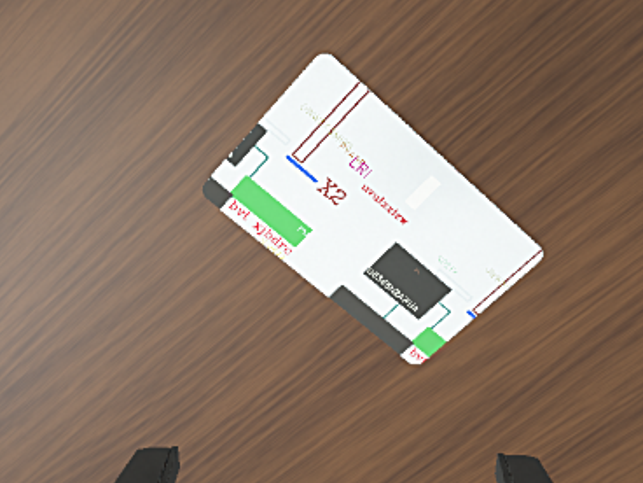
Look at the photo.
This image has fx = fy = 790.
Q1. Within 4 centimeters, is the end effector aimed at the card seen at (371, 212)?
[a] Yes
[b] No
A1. a

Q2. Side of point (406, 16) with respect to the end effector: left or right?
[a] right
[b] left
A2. a

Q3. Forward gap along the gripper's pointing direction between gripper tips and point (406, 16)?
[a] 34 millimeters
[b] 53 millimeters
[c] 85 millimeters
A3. c

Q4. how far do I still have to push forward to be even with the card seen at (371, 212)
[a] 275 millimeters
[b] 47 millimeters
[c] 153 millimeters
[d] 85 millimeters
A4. d

